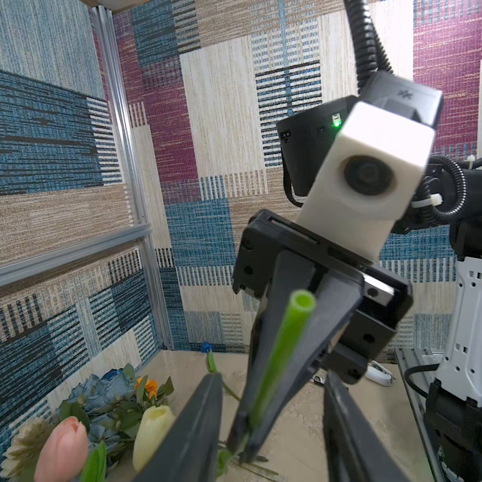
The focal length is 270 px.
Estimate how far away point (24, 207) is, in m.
0.542
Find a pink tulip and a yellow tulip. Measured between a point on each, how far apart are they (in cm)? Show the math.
Pink tulip: at (64, 452), depth ≈ 21.2 cm
Yellow tulip: at (157, 420), depth ≈ 20.8 cm
Gap in the image plane ≈ 7.9 cm
Depth gap = 21.2 - 20.8 = 0.4 cm
Distance = √(gap in the image plane² + depth gap²) = √(7.9² + 0.4²) = 7.9 cm
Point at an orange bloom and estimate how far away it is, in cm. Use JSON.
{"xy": [152, 385], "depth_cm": 62.0}
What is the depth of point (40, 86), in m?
0.579
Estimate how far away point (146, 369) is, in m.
0.787
